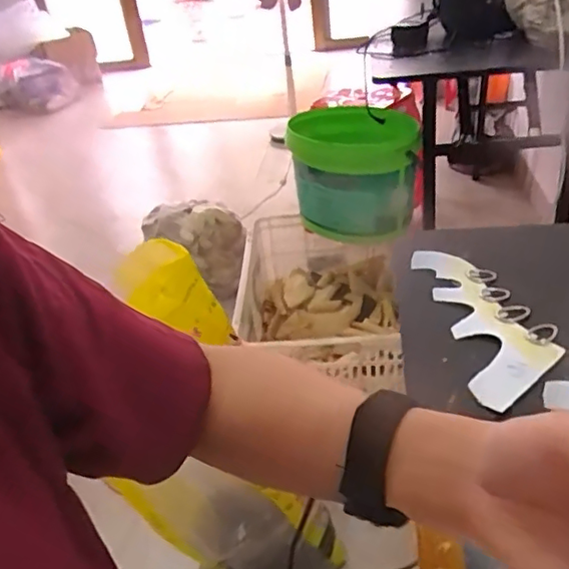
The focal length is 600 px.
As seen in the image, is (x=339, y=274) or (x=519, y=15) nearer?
(x=519, y=15)

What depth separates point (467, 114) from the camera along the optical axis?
1558 mm

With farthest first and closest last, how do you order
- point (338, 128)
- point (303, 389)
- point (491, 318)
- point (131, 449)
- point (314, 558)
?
point (338, 128)
point (314, 558)
point (491, 318)
point (303, 389)
point (131, 449)

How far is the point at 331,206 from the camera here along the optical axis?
1.52m

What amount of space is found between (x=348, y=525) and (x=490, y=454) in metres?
1.24

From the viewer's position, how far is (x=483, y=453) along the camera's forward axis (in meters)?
0.26

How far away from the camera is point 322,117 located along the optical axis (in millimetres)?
1662

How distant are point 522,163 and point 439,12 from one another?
2.937ft

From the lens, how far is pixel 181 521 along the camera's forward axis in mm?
1011

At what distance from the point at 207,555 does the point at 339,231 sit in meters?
0.84

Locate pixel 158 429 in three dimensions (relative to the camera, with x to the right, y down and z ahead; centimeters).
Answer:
(-6.8, 7.8, 32.1)

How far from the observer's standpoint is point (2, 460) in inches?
9.37

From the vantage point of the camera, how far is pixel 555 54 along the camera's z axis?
125.5 centimetres

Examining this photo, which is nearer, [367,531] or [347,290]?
[367,531]

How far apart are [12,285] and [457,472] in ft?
0.70

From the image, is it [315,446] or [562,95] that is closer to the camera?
[315,446]

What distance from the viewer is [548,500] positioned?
0.23 m

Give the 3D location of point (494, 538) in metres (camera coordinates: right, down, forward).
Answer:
(0.088, 0.107, 0.251)

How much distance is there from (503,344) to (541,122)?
42.93 inches

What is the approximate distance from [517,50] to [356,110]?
0.44m

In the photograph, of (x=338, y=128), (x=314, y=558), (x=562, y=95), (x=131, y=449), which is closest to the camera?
(x=131, y=449)

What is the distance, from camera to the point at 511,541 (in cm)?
24.5

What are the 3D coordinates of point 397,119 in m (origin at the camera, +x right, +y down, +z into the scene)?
(0.298, -0.436, 1.575)
